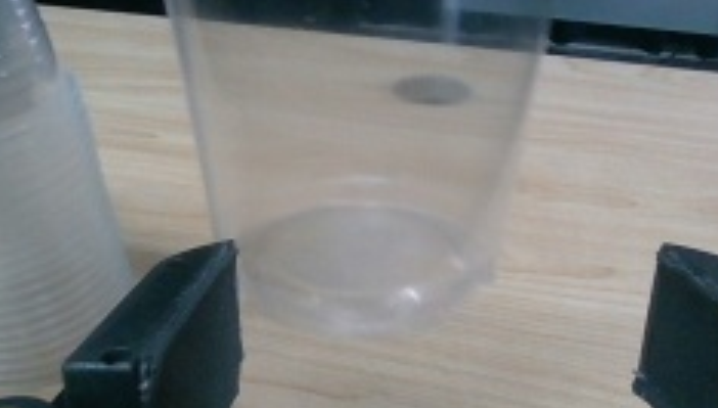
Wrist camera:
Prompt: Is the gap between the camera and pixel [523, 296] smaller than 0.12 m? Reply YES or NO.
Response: NO

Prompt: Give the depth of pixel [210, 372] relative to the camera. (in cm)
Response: 8.7 cm

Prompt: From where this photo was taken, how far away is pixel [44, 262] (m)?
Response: 0.212 m

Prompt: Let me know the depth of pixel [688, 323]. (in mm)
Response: 85 mm

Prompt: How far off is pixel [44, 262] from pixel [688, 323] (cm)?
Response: 19.1 cm

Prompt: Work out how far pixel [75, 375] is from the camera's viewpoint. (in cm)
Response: 6.6 cm

